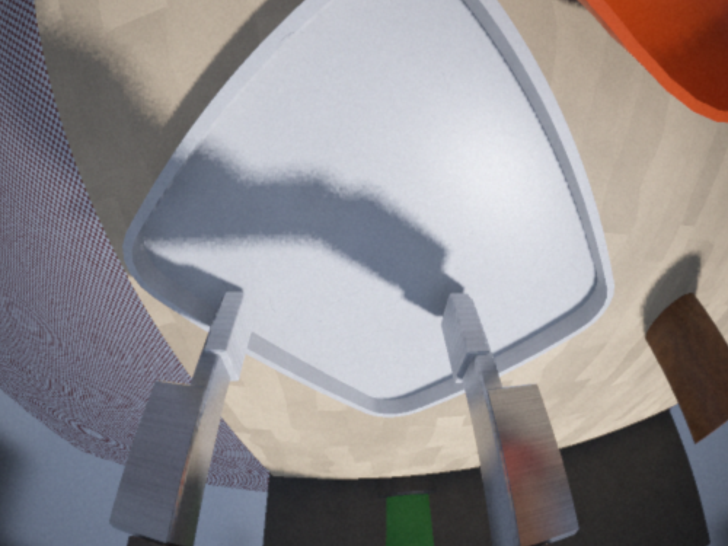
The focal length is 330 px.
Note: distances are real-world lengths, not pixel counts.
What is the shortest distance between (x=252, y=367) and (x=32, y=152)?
116.1cm

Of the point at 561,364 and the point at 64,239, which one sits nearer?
the point at 561,364

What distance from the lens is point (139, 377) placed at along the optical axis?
4.786ft

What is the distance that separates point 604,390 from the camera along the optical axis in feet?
0.704

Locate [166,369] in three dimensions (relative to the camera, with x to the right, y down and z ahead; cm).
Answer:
(-96.9, 48.4, 138.2)

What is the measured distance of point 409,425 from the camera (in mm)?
209

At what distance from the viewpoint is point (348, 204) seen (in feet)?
0.303

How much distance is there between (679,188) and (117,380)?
7.334ft

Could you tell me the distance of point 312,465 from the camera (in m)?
0.272

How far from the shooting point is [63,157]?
0.648 m

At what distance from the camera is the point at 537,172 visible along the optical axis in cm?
8.7

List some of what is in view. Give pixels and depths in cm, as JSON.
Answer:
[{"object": "tray", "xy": [380, 191], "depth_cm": 9.0}, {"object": "cylinder", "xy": [682, 363], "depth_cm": 12.6}]

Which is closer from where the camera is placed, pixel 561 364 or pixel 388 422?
pixel 561 364

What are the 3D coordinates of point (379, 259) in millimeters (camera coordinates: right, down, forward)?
(5, -4, 106)

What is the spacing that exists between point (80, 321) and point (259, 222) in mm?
1683

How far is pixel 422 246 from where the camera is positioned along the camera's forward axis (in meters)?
0.104

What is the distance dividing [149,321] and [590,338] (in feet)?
4.630

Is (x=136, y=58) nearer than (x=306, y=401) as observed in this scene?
Yes
